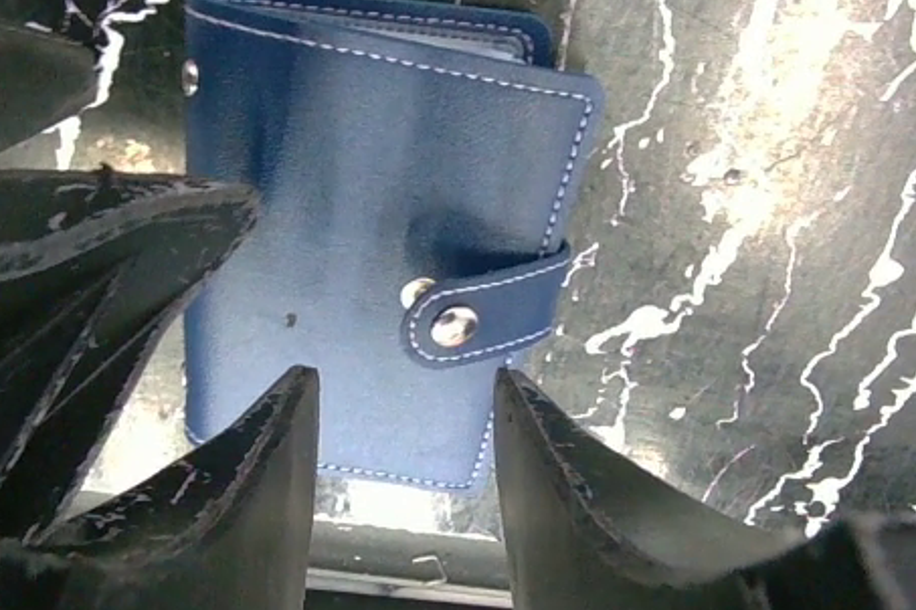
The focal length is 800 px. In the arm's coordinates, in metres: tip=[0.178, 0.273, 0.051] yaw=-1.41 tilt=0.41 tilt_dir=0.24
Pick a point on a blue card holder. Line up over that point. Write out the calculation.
Blue card holder: pixel (413, 140)
Going straight down, the gripper lands at: (412, 350)
Error right in the image: about 0.001 m
Error up in the image: about 0.041 m
Image right, in the arm's axes = (cos(yaw), sin(yaw)) = (cos(-1.41), sin(-1.41)) = (0.160, -0.987)
Image up, in the arm's axes = (-sin(yaw), cos(yaw)) = (0.987, 0.160)
Move = error right * image right + error up * image up = 0.001 * (0.160, -0.987) + 0.041 * (0.987, 0.160) = (0.041, 0.006) m
New position = tip + move = (0.178, 0.273) + (0.041, 0.006) = (0.219, 0.279) m
Distance to move = sqrt(0.041^2 + 0.006^2) = 0.041 m
Lined up already (within 0.02 m)? 0.041 >= 0.02, so no
